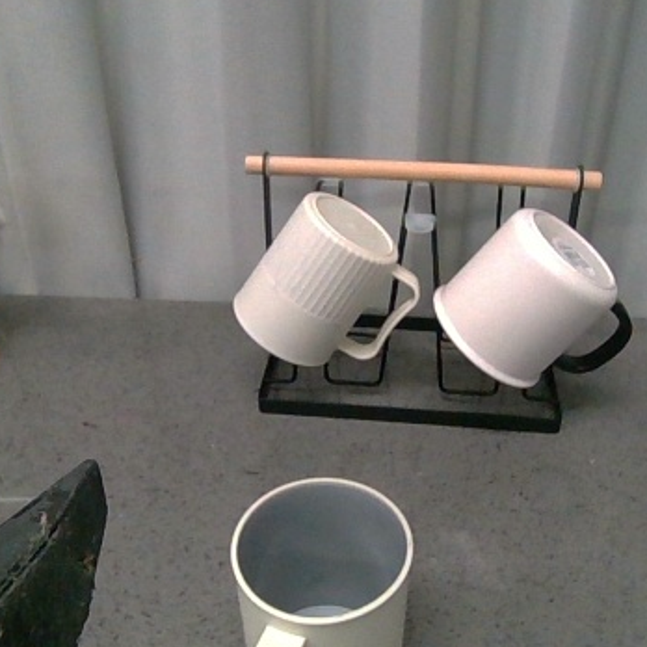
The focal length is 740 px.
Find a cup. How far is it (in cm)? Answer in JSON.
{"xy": [322, 547], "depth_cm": 38.6}
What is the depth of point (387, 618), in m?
0.316
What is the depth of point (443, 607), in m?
0.415
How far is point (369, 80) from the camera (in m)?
0.605
